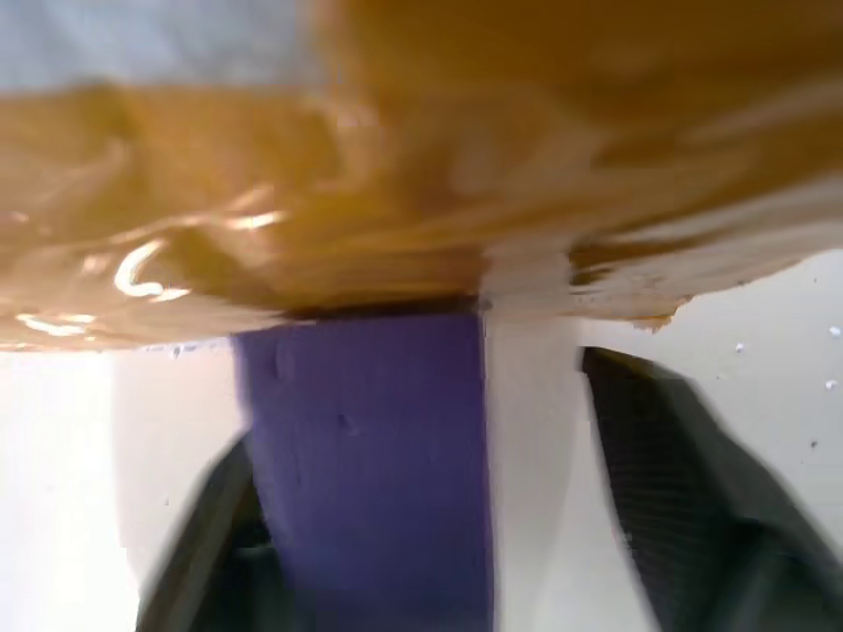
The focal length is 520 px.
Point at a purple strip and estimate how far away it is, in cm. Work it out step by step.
Position in the image: (369, 461)
Endpoints: (256, 482), (486, 471)
Span in the image = √((486 − 256)² + (482 − 471)²) = 230 px
Actual span ≈ 2.8 cm
Distance from the camera = focal length × actual span / span in the image = 520 × 2.8 / 230 = 6.3 cm
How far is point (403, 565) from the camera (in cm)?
6.3
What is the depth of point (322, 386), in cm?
6.2
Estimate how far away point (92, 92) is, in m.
0.038
